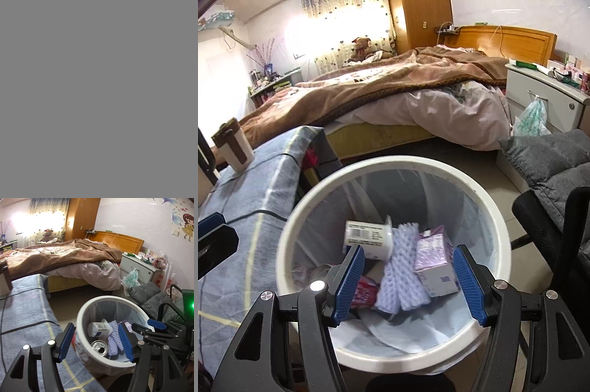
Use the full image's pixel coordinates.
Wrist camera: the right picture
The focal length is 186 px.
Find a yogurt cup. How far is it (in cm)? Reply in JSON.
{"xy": [368, 240], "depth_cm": 23.0}
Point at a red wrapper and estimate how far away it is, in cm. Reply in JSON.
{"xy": [365, 292], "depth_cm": 21.1}
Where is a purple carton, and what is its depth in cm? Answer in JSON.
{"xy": [434, 265], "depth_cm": 17.7}
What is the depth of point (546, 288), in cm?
51.9
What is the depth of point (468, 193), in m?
0.204
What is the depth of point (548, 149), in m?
0.303
